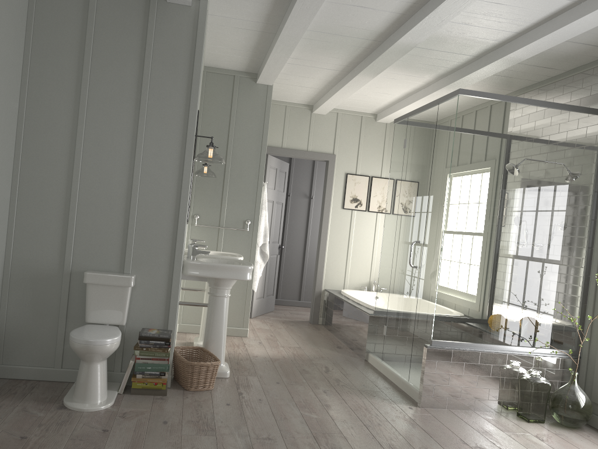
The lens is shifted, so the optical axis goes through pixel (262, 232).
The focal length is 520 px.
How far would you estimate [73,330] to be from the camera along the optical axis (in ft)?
10.7

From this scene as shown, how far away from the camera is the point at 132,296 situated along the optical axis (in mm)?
3612

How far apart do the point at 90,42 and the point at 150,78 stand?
0.45 m

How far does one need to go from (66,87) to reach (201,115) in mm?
2000

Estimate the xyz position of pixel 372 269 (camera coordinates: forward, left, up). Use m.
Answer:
(6.74, -1.43, -0.49)

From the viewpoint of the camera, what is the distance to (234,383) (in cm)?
392

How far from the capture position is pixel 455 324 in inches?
152

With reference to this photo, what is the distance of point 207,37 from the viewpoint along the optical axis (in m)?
4.47

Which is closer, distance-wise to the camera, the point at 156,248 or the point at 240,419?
the point at 240,419

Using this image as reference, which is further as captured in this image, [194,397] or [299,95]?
[299,95]

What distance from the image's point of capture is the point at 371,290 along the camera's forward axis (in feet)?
22.1

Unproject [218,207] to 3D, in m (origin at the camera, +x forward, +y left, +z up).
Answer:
(5.43, 0.46, 0.27)

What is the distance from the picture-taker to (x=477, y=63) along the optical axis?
4.32 metres

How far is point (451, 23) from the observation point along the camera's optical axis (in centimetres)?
366

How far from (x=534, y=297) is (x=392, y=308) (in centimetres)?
115

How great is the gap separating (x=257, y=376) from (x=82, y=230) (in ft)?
5.82

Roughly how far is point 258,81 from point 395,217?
200 cm

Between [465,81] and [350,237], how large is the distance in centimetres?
258

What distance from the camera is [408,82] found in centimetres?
517

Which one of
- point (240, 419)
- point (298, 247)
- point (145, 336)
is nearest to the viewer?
point (240, 419)

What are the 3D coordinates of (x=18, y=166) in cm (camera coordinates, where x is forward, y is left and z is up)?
(348, 164, 45)

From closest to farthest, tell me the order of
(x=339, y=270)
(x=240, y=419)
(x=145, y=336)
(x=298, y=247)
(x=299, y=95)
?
(x=240, y=419) → (x=145, y=336) → (x=299, y=95) → (x=339, y=270) → (x=298, y=247)

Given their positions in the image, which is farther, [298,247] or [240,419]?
[298,247]
